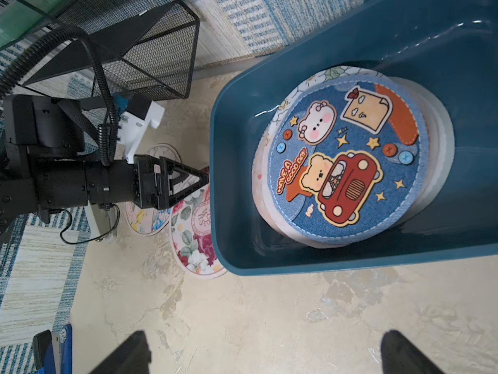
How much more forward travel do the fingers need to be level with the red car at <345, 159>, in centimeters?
21.9 centimeters

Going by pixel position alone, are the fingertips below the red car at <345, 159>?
yes

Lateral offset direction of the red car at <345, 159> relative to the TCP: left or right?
right

